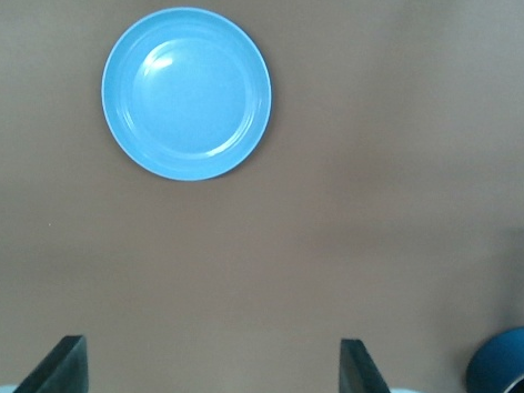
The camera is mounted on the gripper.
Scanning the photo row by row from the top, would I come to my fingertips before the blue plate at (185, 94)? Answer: no
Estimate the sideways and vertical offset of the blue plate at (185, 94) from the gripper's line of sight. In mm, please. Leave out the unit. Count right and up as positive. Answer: -58, +135
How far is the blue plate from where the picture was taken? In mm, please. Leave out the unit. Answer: 517
